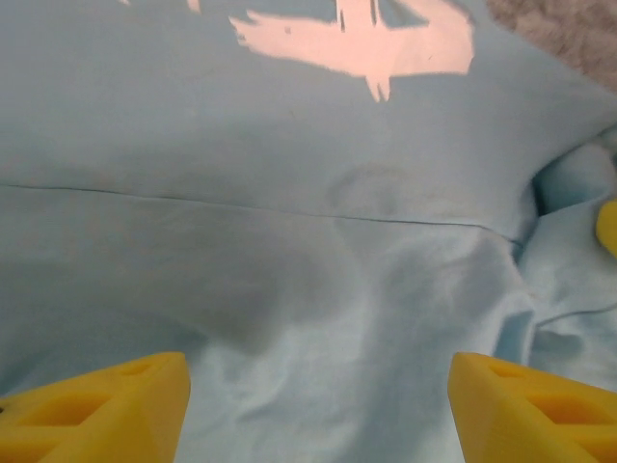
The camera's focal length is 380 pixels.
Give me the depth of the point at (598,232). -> 0.159 metres
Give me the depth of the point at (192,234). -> 0.153 metres
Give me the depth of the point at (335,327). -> 0.154 metres
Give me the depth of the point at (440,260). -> 0.167 metres
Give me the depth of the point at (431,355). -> 0.155 metres
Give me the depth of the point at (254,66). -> 0.171 metres
